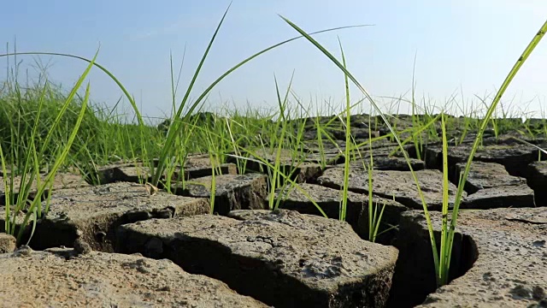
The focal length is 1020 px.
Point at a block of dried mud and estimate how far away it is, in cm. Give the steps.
Pixel: (394, 185)
Edge pixels: (320, 176), (466, 193)
Size in the image = sqrt((466 - 320)^2 + (193 - 176)^2) = 147 px
Physical size: about 20.1 cm
Depth = focal length * physical size / size in the image = 1020 * 20.1 / 147 = 139.5 cm
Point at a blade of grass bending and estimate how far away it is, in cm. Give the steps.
Pixel: (385, 121)
Edge pixels: (279, 15), (437, 265)
Size in the image = sqrt((437 - 279)^2 + (265 - 15)^2) = 296 px
Physical size: about 27.4 cm
Depth = focal length * physical size / size in the image = 1020 * 27.4 / 296 = 94.4 cm
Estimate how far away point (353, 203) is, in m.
1.24
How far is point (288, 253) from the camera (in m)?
0.98
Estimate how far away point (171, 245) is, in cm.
105.1
